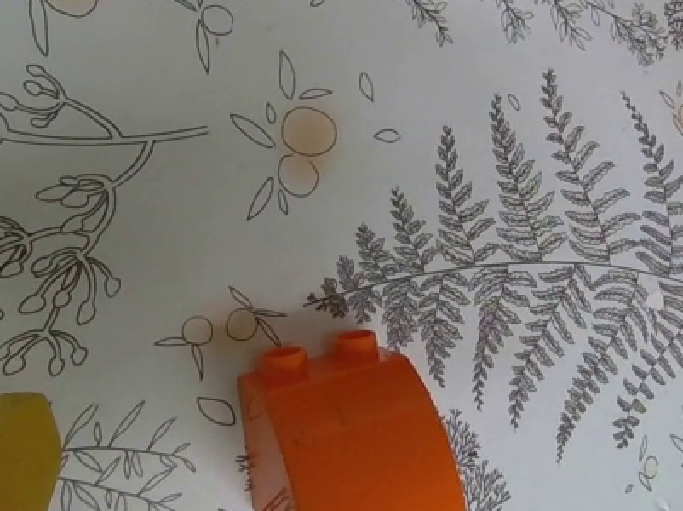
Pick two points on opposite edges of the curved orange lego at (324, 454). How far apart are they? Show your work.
Physical size ~ 4.0 cm
Edge pixels: (251, 485), (436, 409)
Size in the image = sqrt((436 - 251)**2 + (485 - 409)**2) = 200 px
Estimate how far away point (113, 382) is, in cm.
12.5
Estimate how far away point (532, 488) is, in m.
0.168
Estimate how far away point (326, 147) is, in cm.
14.8
